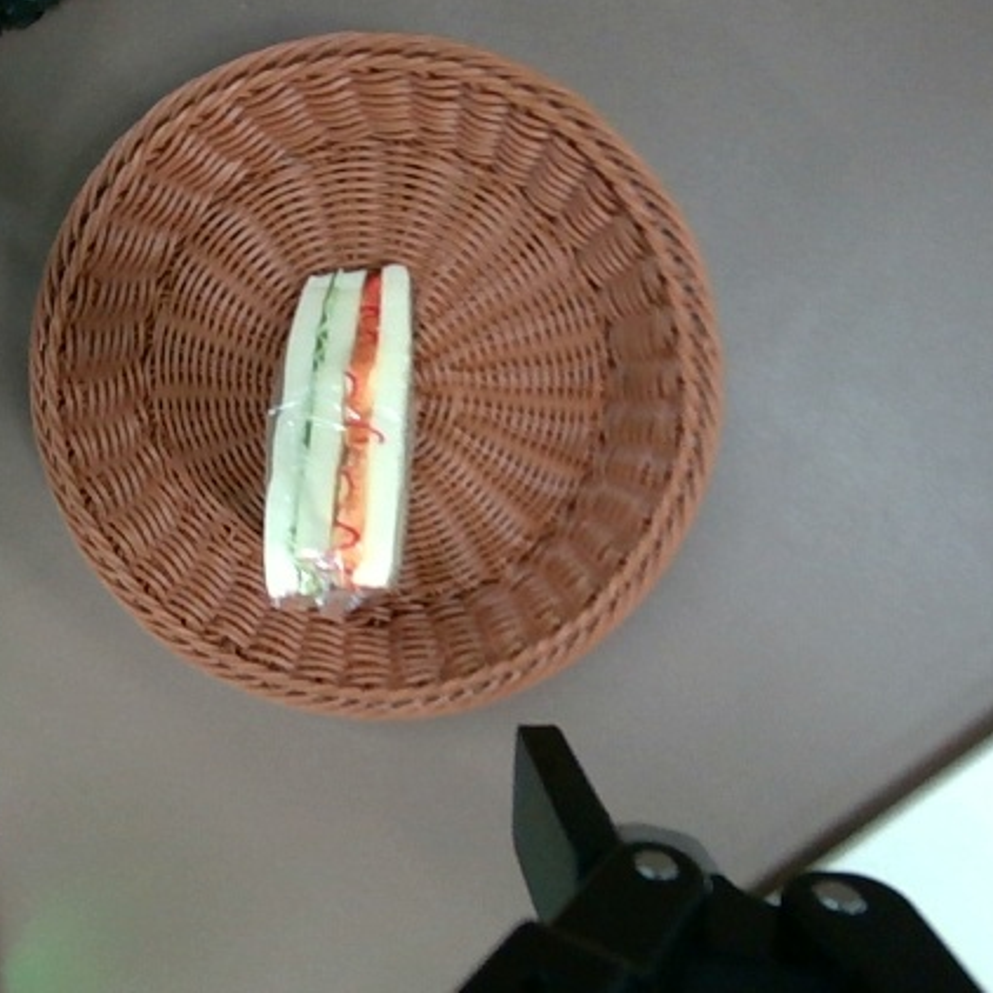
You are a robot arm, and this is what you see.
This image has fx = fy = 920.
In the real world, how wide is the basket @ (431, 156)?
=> The basket @ (431, 156) measures 289 millimetres across.
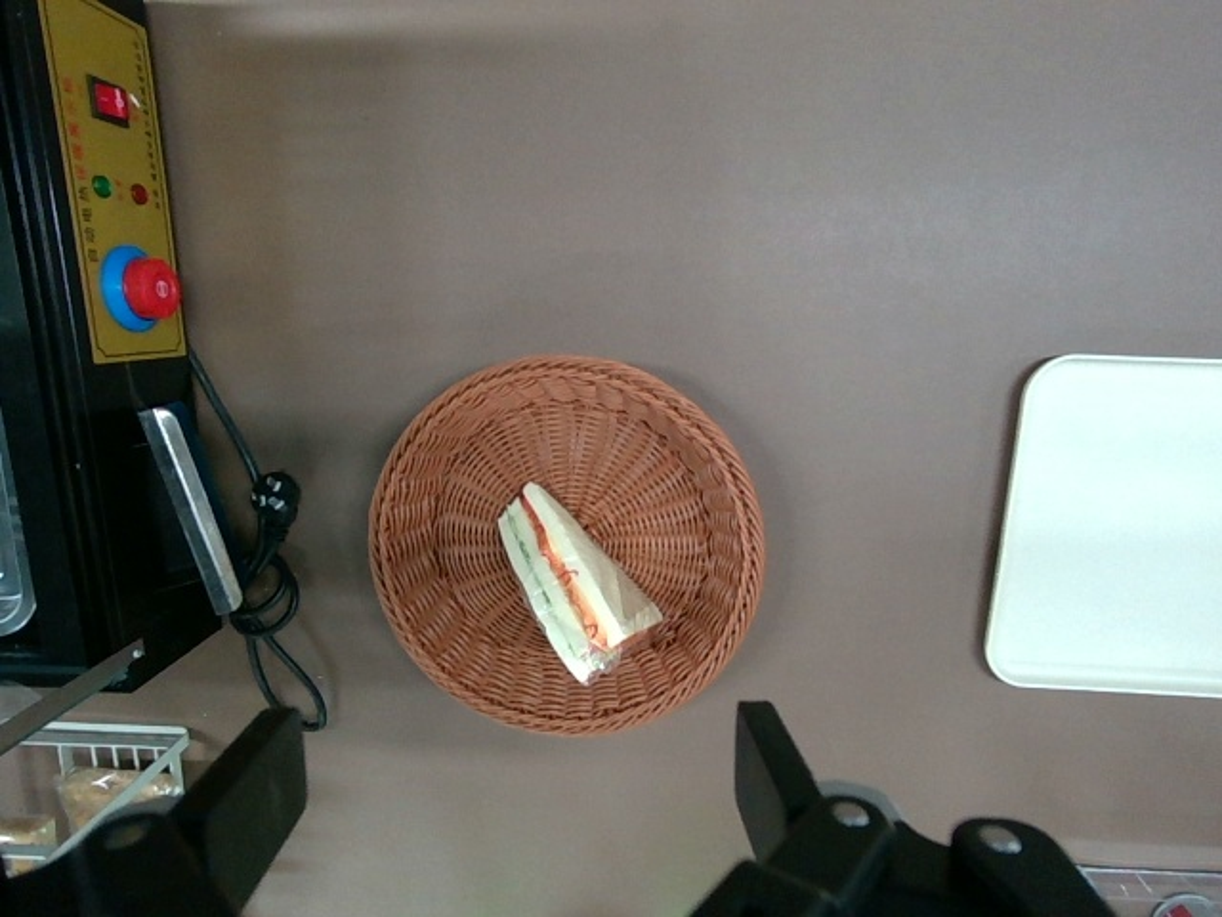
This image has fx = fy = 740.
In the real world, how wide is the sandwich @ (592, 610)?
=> The sandwich @ (592, 610) measures 66 millimetres across.
